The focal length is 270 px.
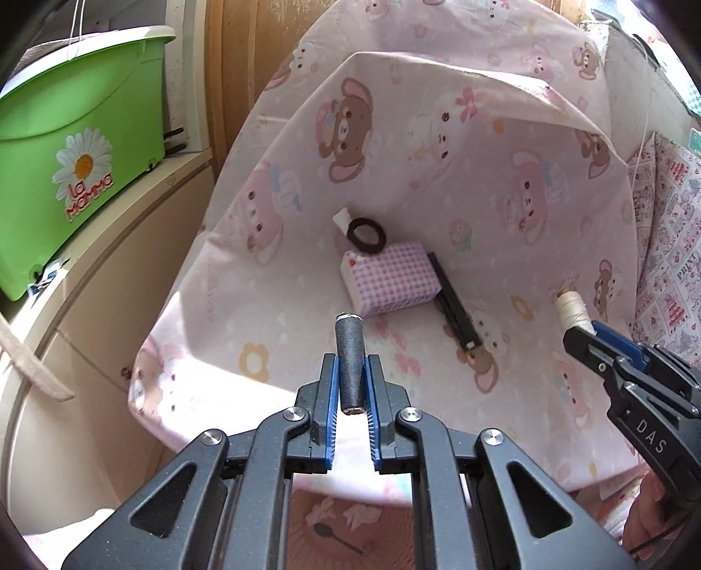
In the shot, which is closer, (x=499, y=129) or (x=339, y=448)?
(x=339, y=448)

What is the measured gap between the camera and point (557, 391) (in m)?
0.183

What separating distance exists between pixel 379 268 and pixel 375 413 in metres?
0.147

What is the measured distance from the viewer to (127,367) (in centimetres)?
32.4

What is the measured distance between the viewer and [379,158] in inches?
8.30

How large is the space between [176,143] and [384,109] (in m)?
0.447

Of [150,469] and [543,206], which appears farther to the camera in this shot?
[150,469]

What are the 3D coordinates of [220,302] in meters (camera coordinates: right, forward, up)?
(-0.104, 0.200, -0.008)

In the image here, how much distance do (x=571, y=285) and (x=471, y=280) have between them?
16.0 centimetres

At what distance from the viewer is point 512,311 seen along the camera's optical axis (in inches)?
9.66

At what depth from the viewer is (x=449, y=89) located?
147mm

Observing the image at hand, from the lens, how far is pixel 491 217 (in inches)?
8.69

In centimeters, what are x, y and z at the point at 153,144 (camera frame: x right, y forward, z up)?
(-35.0, 33.0, 26.4)

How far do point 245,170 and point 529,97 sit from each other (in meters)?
0.284

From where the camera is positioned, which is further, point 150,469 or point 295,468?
point 150,469

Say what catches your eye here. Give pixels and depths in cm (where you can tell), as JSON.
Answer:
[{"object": "beige cabinet", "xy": [109, 307]}, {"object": "pink checked packet", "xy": [387, 280], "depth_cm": 21.3}, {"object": "black ring", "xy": [366, 234]}, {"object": "black flat stick", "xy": [453, 303], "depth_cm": 22.8}, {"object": "dark grey cone-shaped spool", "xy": [351, 360], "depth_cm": 11.8}, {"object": "pink bear-print cloth", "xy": [504, 210], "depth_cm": 21.3}]

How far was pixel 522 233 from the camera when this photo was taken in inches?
8.65

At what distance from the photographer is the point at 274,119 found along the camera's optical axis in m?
0.247
